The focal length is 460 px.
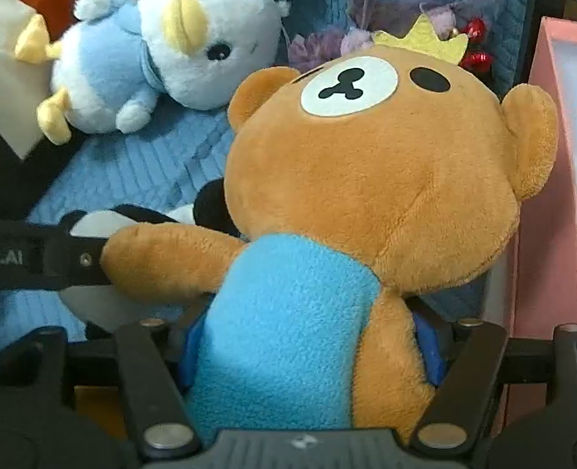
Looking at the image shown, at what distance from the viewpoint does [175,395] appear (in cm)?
6.9

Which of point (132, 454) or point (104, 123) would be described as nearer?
point (132, 454)

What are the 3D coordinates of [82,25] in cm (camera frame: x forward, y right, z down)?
(35.5, -18.9, -18.3)

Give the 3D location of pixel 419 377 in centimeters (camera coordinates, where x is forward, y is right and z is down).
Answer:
(9.7, 2.9, 3.3)

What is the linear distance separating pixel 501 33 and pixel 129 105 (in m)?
0.317

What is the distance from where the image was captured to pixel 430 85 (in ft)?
0.403

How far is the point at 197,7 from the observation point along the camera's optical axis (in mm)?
320

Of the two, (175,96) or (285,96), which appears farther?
(175,96)

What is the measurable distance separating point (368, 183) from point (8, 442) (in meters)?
0.095

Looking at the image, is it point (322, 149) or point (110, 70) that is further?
point (110, 70)

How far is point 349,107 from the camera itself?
0.399ft

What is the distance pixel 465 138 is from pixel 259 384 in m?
0.080

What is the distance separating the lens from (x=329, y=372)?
0.095m

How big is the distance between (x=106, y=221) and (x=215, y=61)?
0.206 meters

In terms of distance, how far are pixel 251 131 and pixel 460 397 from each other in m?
0.100

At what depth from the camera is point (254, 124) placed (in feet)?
0.458

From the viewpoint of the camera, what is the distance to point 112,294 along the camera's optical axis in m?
0.182

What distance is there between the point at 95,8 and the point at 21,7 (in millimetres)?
82

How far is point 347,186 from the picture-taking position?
11.4cm

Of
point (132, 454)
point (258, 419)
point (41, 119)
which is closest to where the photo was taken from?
point (132, 454)

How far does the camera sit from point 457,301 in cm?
27.8

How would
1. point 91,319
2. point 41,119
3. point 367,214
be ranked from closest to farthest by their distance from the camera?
point 367,214 → point 91,319 → point 41,119

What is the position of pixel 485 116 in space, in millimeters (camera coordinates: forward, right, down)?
(120, 56, -33)
